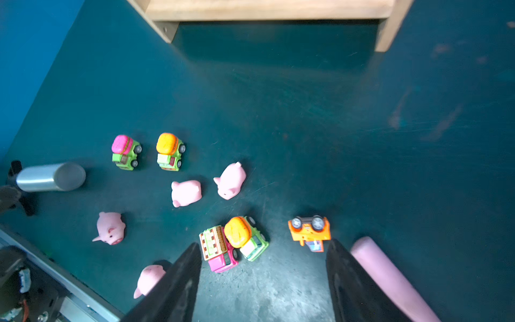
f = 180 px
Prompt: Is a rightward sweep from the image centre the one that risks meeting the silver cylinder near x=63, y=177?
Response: No.

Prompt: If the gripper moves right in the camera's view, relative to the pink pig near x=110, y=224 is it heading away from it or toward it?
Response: Away from it.

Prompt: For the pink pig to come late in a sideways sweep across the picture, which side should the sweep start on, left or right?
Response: Right.

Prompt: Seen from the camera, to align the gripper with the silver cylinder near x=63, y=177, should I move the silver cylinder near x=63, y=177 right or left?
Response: Right.

